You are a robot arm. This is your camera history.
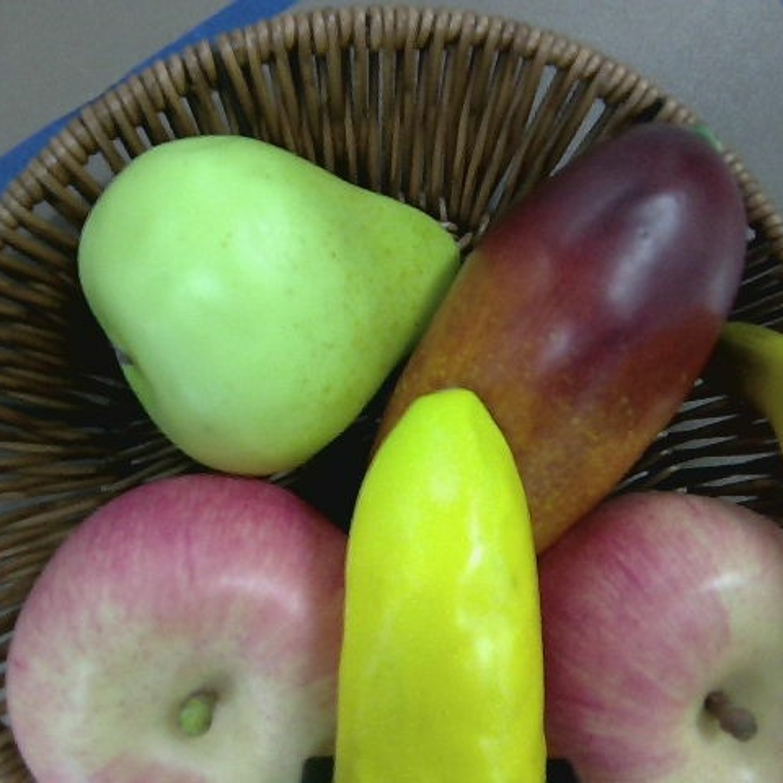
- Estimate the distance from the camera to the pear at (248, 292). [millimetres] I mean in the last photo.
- I'd say 150 millimeters.
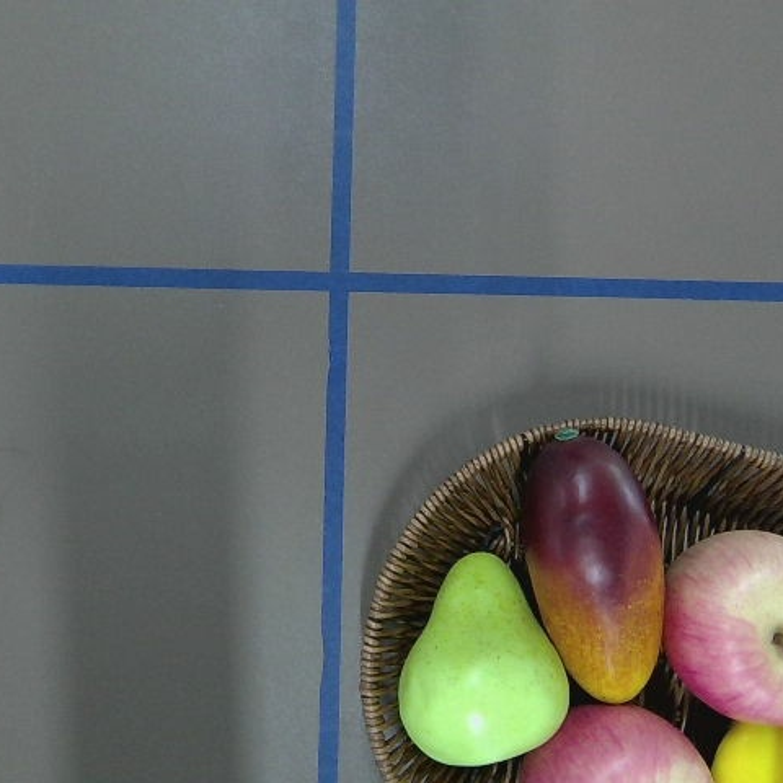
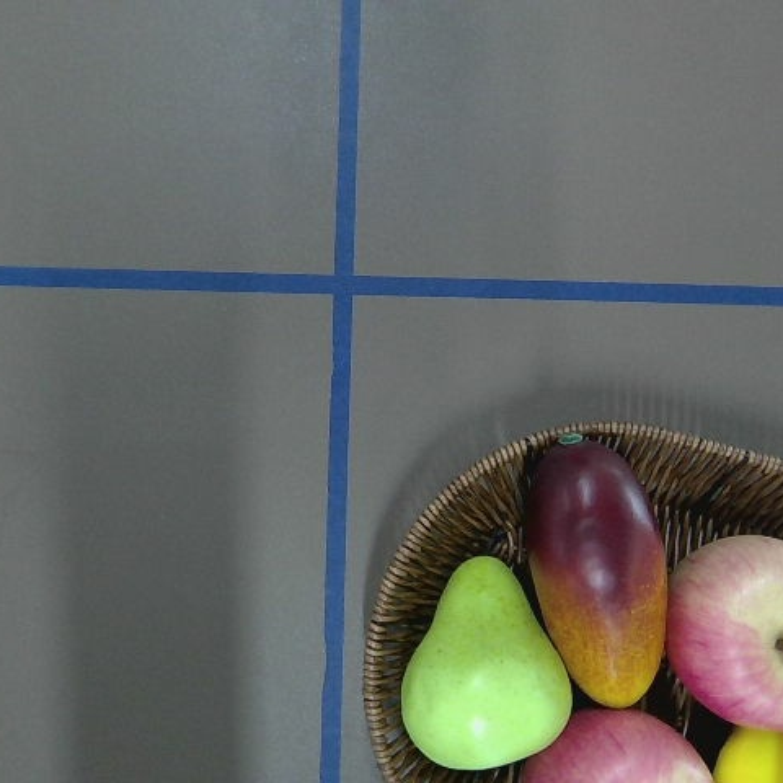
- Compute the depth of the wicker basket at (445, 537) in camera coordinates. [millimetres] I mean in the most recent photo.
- The depth is 364 millimeters.
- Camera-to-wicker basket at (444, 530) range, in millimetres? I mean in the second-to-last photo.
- That's 364 millimeters.
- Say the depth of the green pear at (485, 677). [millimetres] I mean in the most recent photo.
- Roughly 319 millimeters.
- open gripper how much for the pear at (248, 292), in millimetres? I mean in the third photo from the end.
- I'd say 71 millimeters.
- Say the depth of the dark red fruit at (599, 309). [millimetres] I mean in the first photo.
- Close to 149 millimeters.
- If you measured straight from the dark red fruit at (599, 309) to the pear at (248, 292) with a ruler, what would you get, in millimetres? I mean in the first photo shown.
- Approximately 70 millimeters.
